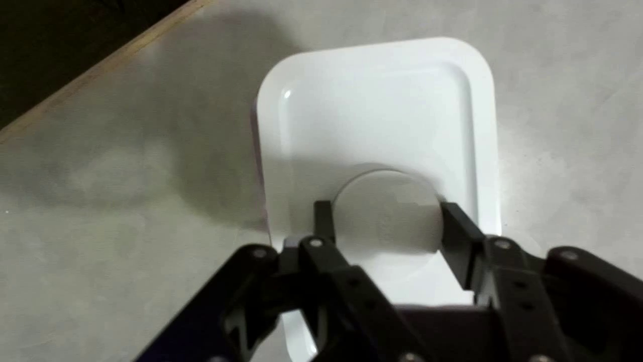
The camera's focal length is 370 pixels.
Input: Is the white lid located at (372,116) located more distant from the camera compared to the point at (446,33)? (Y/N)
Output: N
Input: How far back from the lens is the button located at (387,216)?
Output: 6.4 inches
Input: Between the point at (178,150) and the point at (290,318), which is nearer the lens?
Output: The point at (290,318)
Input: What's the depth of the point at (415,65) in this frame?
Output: 6.6 inches
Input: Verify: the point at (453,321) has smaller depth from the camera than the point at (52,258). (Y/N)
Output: Y
